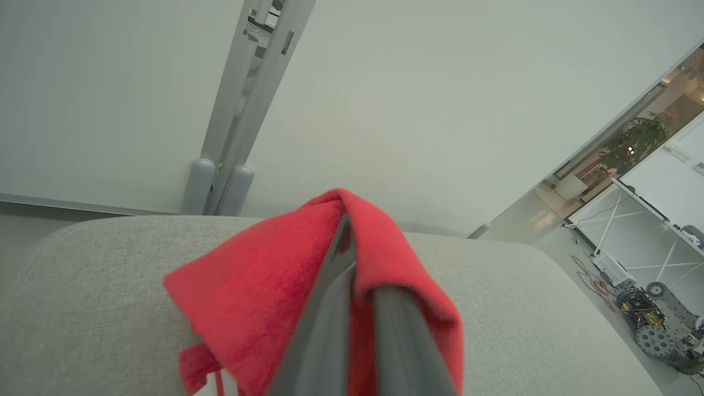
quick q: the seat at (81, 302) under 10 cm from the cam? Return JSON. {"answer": false}
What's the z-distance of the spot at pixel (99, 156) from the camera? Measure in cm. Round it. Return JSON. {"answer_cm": 43}
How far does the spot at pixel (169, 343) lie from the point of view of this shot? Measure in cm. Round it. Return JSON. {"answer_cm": 17}
